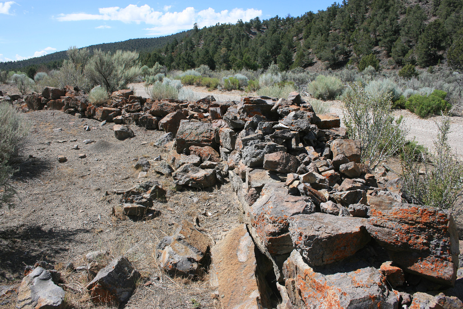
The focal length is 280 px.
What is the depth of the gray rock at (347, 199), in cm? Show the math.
Endpoints: (332, 197), (365, 192)
Actual size ~ 29.1 cm
Apparent size = sqrt((365 - 332)**2 + (197 - 192)**2) = 33 px
Depth = focal length * actual size / apparent size = 280 * 29.1 / 33 = 246.9 cm
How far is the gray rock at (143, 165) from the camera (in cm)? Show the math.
Endpoints: (137, 161), (149, 169)
Actual size ~ 28.2 cm
Apparent size = sqrt((149 - 137)**2 + (169 - 161)**2) = 14 px
Depth = focal length * actual size / apparent size = 280 * 28.2 / 14 = 564.0 cm
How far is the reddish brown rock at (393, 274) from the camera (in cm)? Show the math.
Endpoints: (385, 261), (401, 285)
Actual size ~ 17.9 cm
Apparent size = sqrt((401 - 385)**2 + (285 - 261)**2) = 29 px
Depth = focal length * actual size / apparent size = 280 * 17.9 / 29 = 172.8 cm
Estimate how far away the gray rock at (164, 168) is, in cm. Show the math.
Endpoints: (154, 166), (171, 175)
Actual size ~ 35.3 cm
Apparent size = sqrt((171 - 154)**2 + (175 - 166)**2) = 19 px
Depth = focal length * actual size / apparent size = 280 * 35.3 / 19 = 520.2 cm
